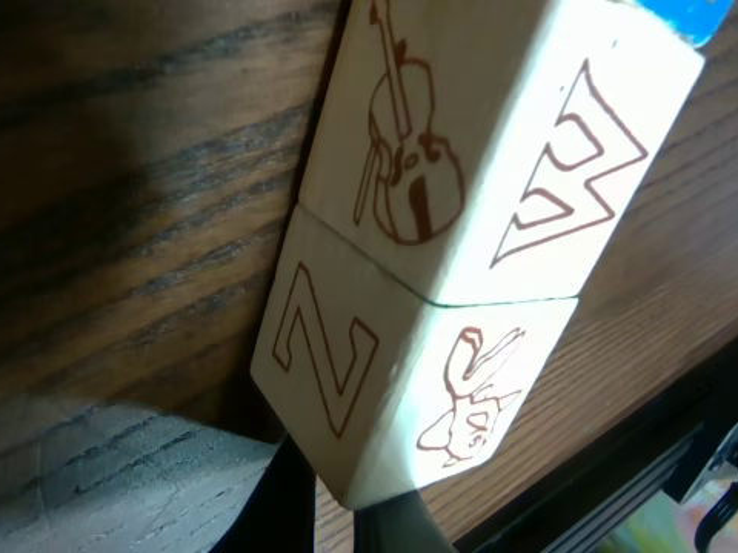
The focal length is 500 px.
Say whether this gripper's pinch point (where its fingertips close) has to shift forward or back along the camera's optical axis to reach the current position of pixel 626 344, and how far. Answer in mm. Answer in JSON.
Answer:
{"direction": "forward", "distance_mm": 91}

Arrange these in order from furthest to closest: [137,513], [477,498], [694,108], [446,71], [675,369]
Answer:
[675,369] > [477,498] > [694,108] > [137,513] > [446,71]

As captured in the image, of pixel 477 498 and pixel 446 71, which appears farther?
pixel 477 498

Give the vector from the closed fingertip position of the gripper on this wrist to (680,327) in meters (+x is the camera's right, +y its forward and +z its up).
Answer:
(0.135, 0.119, 0.013)

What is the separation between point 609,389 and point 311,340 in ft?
0.564

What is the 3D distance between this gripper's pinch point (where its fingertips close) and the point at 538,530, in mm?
141

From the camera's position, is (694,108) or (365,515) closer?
(365,515)

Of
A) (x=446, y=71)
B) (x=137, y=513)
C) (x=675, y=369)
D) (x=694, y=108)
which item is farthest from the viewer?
(x=675, y=369)

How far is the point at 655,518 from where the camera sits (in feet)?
3.641

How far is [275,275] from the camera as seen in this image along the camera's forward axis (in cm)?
7.5

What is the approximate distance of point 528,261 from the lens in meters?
0.058

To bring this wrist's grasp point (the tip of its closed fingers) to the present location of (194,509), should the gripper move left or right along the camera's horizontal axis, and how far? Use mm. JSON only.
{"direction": "left", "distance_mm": 23}

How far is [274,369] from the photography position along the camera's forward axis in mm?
73

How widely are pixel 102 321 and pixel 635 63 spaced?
6.7cm

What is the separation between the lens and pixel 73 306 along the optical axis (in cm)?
5.8

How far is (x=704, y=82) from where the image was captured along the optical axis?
0.123 meters

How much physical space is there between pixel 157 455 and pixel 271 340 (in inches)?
1.11

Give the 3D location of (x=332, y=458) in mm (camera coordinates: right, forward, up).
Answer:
(-5, 64, -23)

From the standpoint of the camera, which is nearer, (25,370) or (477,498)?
(25,370)

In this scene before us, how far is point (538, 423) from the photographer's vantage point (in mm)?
174

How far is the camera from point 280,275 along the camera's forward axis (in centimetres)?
7.2

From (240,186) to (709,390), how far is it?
274mm

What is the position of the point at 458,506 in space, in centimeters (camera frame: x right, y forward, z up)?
(3.0, 17.0, -7.7)

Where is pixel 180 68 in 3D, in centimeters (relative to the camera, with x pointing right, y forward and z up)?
(-2.0, 5.2, 2.3)

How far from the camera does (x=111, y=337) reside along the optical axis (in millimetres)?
63

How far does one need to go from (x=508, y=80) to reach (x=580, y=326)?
12.3 cm

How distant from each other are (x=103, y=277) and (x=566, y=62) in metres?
0.055
